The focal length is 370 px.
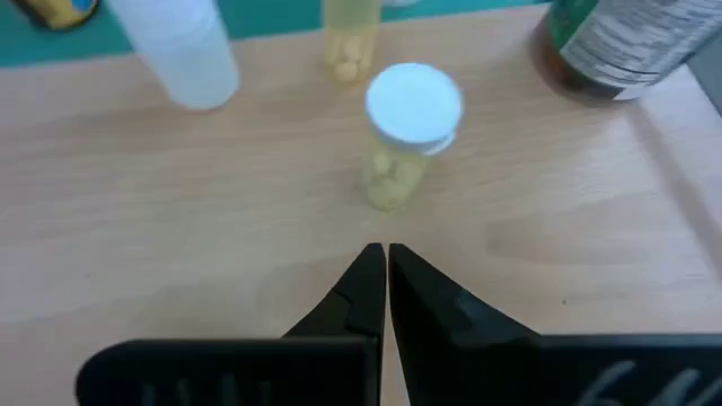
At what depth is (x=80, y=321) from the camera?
13.1 cm

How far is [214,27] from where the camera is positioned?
0.441 feet

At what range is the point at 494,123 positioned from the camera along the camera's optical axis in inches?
6.78

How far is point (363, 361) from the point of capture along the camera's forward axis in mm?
35

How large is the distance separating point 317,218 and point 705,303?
0.158 metres

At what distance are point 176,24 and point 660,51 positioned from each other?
0.179 meters

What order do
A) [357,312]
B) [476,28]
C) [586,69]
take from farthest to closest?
[476,28]
[586,69]
[357,312]

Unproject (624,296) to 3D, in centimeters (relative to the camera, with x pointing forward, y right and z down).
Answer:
(14.5, 10.5, 3.8)

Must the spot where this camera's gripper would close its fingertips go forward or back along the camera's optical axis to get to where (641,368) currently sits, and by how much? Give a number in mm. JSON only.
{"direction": "back", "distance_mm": 73}

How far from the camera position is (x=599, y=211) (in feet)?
0.519

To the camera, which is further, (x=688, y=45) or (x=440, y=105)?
(x=688, y=45)

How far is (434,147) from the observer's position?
0.100 m

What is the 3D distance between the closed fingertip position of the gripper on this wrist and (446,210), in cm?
5.4

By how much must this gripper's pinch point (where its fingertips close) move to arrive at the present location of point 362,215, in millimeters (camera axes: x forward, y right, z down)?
(42, -9, -12)

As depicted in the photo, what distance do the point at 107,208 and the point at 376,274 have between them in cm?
12.3

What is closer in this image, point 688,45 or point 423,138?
point 423,138

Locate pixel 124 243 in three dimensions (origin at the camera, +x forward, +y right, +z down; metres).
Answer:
(0.142, -0.091, 0.016)

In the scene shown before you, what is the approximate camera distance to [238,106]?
0.167m

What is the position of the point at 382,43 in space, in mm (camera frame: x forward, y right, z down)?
(185, 12, -79)

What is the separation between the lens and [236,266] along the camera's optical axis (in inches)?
5.55

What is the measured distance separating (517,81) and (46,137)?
0.216 meters

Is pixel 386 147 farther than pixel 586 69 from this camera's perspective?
No

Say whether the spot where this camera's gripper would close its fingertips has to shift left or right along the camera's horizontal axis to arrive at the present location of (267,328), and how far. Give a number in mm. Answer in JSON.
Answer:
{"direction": "left", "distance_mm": 44}

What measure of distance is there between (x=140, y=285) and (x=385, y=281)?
0.103 metres

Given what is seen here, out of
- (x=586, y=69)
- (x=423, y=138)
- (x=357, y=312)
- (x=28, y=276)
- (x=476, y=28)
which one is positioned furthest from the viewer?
(x=476, y=28)

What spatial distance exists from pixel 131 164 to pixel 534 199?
0.172 m

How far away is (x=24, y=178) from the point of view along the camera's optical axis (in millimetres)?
149
